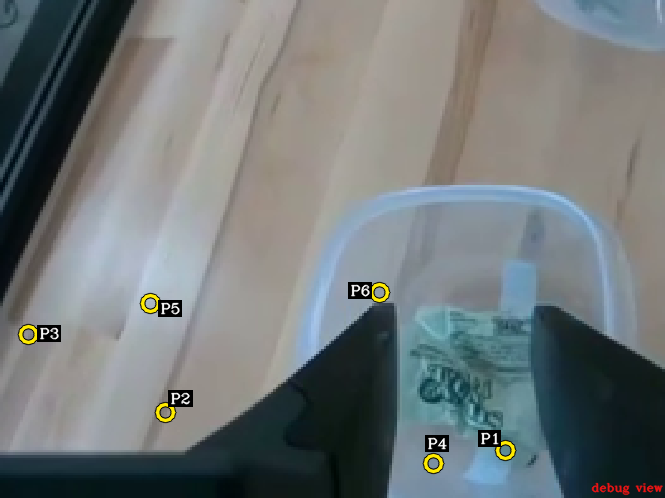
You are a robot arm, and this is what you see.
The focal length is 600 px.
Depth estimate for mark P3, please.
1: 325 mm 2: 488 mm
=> 1
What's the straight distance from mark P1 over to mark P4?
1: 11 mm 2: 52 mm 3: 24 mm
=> 3
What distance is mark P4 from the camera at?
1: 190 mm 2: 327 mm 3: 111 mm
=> 1
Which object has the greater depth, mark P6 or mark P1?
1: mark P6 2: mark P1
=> 1
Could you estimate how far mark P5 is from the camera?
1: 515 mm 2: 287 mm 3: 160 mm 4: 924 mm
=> 2
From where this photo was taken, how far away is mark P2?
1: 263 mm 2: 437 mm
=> 1
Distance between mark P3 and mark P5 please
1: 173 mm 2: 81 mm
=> 2
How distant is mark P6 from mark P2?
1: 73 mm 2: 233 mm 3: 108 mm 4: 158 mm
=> 3
